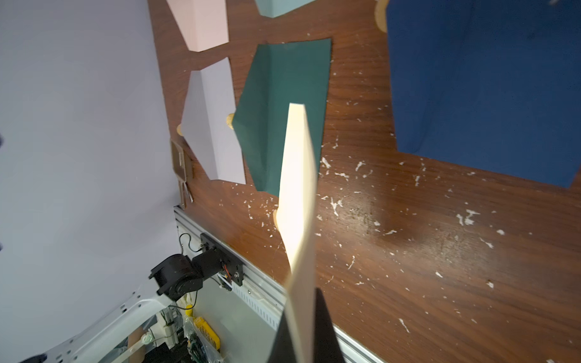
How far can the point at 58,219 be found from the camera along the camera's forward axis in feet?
1.876

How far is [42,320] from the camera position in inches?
23.14

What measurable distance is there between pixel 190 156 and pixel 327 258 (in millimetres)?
443

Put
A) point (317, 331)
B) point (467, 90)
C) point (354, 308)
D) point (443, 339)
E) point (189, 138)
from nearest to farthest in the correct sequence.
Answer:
point (317, 331) → point (467, 90) → point (443, 339) → point (354, 308) → point (189, 138)

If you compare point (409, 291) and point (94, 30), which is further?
point (94, 30)

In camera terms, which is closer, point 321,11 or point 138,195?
point 321,11

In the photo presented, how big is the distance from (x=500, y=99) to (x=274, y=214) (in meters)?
0.306

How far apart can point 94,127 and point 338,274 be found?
2.353 ft

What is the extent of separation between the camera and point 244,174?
410 mm

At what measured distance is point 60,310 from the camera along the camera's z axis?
612 mm

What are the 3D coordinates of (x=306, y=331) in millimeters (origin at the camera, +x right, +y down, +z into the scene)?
(5, 42, 64)

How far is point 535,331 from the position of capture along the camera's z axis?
0.180 metres

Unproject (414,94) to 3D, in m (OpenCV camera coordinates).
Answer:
(0.122, -0.080, 0.209)

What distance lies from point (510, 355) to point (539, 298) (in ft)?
0.195

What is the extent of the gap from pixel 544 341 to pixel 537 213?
4.07 inches

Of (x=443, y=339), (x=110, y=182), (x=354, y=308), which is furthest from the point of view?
(x=110, y=182)

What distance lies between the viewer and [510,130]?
0.563 feet

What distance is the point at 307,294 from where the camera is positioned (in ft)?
0.241

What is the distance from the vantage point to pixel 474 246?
19.9 centimetres

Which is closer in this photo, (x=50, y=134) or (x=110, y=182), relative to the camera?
(x=50, y=134)

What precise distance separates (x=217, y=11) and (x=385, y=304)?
0.516 m

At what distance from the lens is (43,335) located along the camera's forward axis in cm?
59.6

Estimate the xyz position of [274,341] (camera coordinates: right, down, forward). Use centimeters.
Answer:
(-0.5, 4.8, 6.9)
